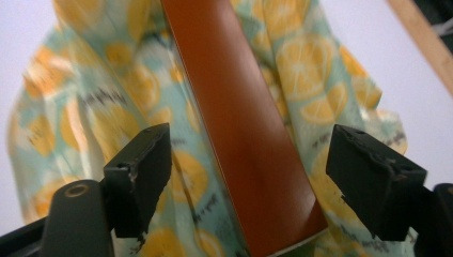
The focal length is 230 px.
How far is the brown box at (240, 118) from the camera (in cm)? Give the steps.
Actual size ≈ 4.7 cm
Edge pixels: (207, 131), (275, 105)
Size in the image = sqrt((275 - 207)^2 + (131 - 105)^2) = 73 px
Depth = focal length * actual size / size in the image = 230 * 4.7 / 73 = 14.8 cm
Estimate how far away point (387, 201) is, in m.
0.066
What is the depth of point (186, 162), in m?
0.184
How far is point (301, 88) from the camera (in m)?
0.162
